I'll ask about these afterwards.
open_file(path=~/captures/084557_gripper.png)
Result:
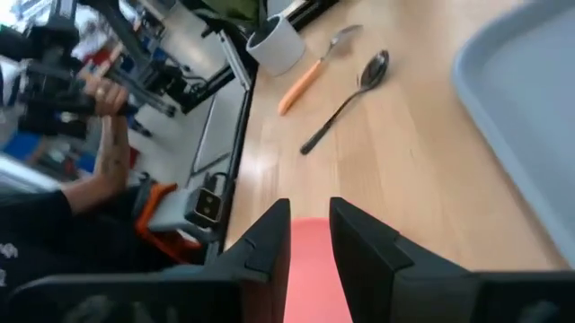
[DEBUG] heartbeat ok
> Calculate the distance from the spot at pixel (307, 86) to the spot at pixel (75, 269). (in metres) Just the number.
0.522
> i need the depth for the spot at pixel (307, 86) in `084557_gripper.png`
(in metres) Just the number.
0.495
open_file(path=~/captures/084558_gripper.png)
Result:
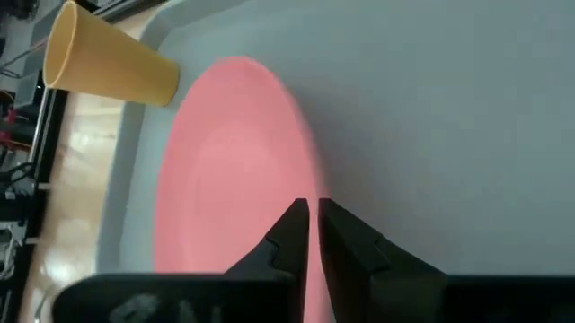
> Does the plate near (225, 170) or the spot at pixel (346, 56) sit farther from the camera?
plate near (225, 170)
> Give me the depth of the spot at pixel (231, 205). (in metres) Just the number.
0.234
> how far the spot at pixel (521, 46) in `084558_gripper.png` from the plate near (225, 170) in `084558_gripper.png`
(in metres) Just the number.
0.205
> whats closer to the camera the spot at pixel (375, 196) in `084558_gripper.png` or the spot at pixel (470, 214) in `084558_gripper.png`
spot at pixel (470, 214) in `084558_gripper.png`
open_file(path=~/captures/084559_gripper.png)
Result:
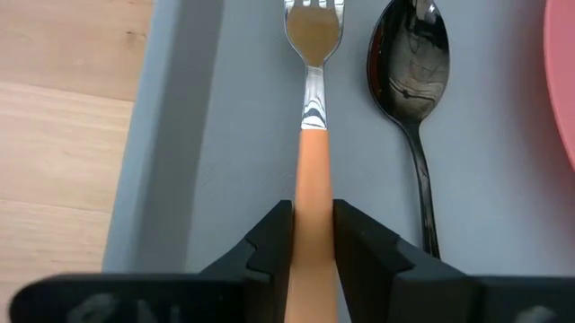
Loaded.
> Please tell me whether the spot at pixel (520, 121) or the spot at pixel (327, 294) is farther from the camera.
spot at pixel (520, 121)
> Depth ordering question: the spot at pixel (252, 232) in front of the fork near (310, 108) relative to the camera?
Yes
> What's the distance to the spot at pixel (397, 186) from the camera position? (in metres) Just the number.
0.127
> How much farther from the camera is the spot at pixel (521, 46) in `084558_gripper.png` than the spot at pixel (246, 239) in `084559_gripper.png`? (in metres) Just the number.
0.071
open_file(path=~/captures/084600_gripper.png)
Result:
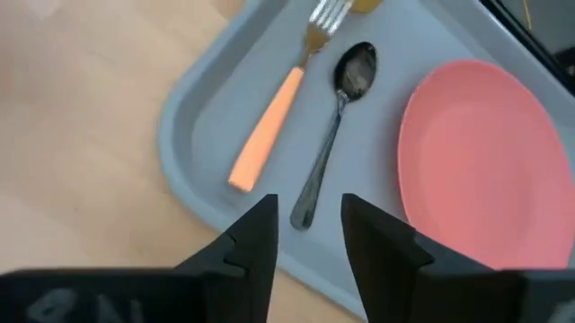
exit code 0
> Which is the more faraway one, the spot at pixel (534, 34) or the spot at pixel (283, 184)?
spot at pixel (534, 34)
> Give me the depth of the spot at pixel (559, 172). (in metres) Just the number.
0.328
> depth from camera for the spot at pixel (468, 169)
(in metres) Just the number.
0.295
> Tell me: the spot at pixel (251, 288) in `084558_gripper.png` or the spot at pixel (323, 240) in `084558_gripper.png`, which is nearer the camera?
spot at pixel (251, 288) in `084558_gripper.png`
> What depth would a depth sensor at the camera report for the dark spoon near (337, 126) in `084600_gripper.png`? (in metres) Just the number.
0.252
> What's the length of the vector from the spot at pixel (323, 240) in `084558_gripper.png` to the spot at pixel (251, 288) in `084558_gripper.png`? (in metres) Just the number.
0.064
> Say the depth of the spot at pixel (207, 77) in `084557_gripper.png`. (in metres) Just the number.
0.821
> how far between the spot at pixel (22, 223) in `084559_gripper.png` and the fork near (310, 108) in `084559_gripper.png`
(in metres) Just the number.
0.122
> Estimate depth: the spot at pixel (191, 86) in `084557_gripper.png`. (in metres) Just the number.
0.827
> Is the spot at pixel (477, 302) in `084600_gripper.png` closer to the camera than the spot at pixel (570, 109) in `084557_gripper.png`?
Yes
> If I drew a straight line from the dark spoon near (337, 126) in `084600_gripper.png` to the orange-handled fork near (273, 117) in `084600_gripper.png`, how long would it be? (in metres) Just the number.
0.060
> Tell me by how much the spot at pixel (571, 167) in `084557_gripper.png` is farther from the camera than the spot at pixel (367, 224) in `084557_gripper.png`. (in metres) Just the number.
0.121
